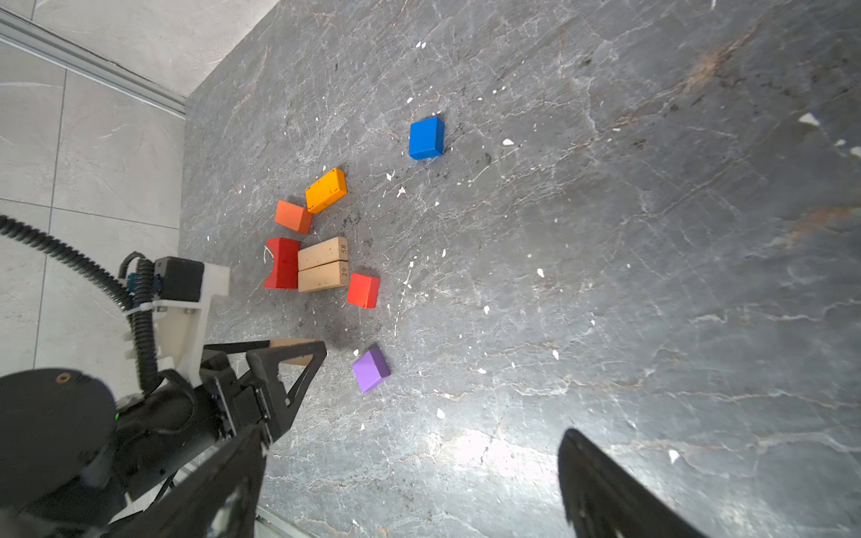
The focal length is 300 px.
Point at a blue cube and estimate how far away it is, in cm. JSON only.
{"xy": [426, 138], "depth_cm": 28.0}
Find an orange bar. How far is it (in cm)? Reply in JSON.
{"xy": [326, 189], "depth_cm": 35.7}
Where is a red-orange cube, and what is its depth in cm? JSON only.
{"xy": [293, 216], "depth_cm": 39.0}
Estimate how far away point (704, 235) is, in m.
0.179
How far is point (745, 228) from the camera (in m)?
0.169
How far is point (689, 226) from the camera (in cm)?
18.3
